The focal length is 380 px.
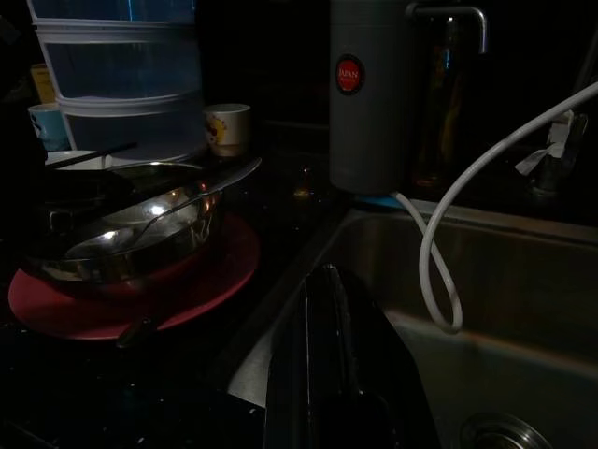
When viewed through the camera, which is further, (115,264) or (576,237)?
(576,237)

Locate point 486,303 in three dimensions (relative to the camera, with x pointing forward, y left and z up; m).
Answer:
(0.538, -0.271, -0.123)

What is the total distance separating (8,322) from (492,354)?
0.577m

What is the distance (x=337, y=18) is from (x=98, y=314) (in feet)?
1.333

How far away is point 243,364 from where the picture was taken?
300 millimetres

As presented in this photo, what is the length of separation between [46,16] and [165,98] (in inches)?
7.45

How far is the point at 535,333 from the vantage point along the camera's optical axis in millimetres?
526

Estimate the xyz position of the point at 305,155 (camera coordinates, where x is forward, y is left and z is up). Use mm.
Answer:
(676, -12, 112)

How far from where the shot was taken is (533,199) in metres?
0.510

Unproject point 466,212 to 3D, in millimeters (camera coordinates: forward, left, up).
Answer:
(521, -234, 7)

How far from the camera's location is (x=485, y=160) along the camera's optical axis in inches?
16.24

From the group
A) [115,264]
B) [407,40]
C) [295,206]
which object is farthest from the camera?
[295,206]

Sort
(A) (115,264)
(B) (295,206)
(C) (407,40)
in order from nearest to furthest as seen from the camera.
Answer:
1. (A) (115,264)
2. (C) (407,40)
3. (B) (295,206)

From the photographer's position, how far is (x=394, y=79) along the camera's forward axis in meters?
0.449

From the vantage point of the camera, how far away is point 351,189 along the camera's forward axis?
1.749 ft

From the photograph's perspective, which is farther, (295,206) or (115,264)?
(295,206)

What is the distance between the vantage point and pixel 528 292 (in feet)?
1.670

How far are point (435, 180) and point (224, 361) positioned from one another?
15.86 inches

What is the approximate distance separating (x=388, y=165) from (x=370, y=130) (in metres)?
0.057

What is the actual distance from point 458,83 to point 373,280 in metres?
0.295

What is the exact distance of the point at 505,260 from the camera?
0.505 metres

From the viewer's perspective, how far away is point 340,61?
462 mm

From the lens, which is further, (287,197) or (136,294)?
(287,197)
